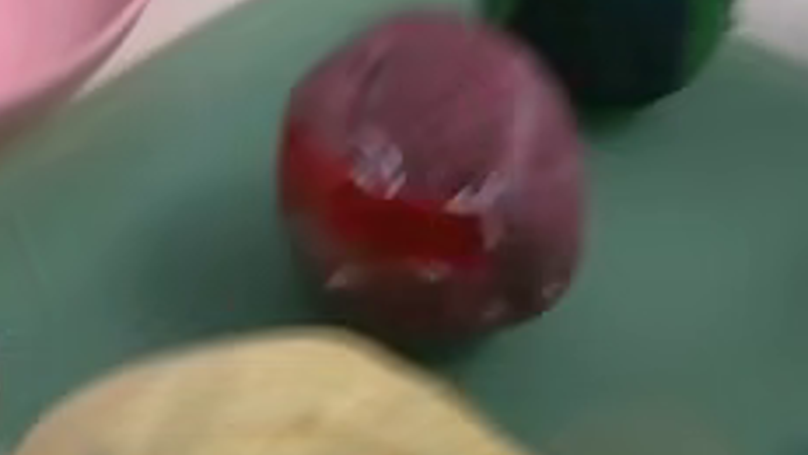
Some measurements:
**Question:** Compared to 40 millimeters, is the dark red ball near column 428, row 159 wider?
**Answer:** yes

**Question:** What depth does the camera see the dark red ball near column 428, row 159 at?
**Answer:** In this image, the depth of the dark red ball near column 428, row 159 is roughly 226 millimeters.

